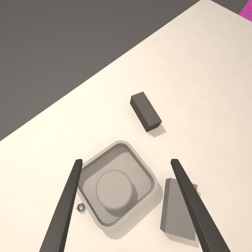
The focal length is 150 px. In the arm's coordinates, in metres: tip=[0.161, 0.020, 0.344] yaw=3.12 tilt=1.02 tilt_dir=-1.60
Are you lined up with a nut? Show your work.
Nut: pixel (78, 206)
Where the gripper would land if lowered vertically: (117, 181)
Offset right in the picture ≈ -0.090 m
Offset up in the picture ≈ -0.053 m
Picture right, in the arm's axes = (cos(yaw), sin(yaw)) = (cos(3.12), sin(3.12)) = (-1.000, 0.022)
Picture up, in the arm's axes = (-sin(yaw), cos(yaw)) = (-0.022, -1.000)
Move = offset right · picture right + offset up · picture up = -0.090 · (-1.000, 0.022) + (-0.053) · (-0.022, -1.000) = (0.091, 0.051) m
Goal = tip + move = (0.161, 0.020) + (0.091, 0.051) = (0.252, 0.071) m
Length of the move = √(0.091² + 0.051²) = 0.104 m
Lined up (within 0.02 m)? 0.104 ≥ 0.02, so no
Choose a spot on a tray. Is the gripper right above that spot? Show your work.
Tray: pixel (125, 163)
Where the gripper would land if lowered vertically: (117, 181)
Offset right in the picture ≈ 0.022 m
Offset up in the picture ≈ 0.046 m
Picture right, in the arm's axes = (cos(yaw), sin(yaw)) = (cos(3.12), sin(3.12)) = (-1.000, 0.022)
Picture up, in the arm's axes = (-sin(yaw), cos(yaw)) = (-0.022, -1.000)
Move = offset right · picture right + offset up · picture up = 0.022 · (-1.000, 0.022) + 0.046 · (-0.022, -1.000) = (-0.023, -0.046) m
Goal = tip + move = (0.161, 0.020) + (-0.023, -0.046) = (0.138, -0.026) m
Length of the move = √((-0.023)² + (-0.046)²) = 0.051 m
Lined up (within 0.02 m)? 0.051 ≥ 0.02, so no
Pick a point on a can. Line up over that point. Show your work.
Can: pixel (114, 189)
Where the gripper would land if lowered vertically: (117, 181)
Offset right in the picture ≈ -0.008 m
Offset up in the picture ≈ -0.018 m
Picture right, in the arm's axes = (cos(yaw), sin(yaw)) = (cos(3.12), sin(3.12)) = (-1.000, 0.022)
Picture up, in the arm's axes = (-sin(yaw), cos(yaw)) = (-0.022, -1.000)
Move = offset right · picture right + offset up · picture up = -0.008 · (-1.000, 0.022) + (-0.018) · (-0.022, -1.000) = (0.008, 0.018) m
Goal = tip + move = (0.161, 0.020) + (0.008, 0.018) = (0.169, 0.038) m
Length of the move = √(0.008² + 0.018²) = 0.01970 m
Lined up before moving (within 0.02 m)? 0.01970 < 0.02, so yes
